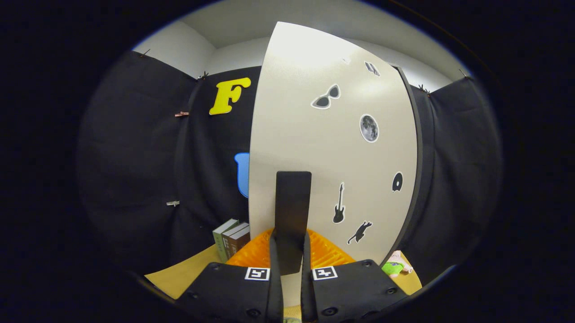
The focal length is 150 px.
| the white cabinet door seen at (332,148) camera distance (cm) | 16 |
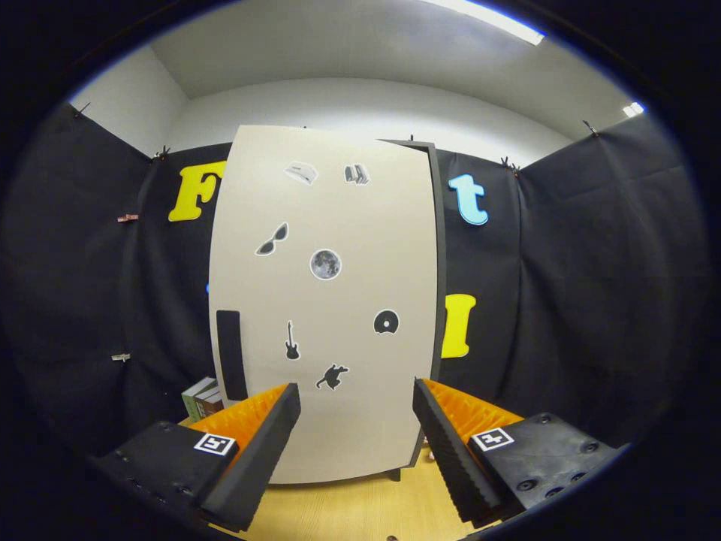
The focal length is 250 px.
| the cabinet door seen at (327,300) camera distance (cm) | 32 |
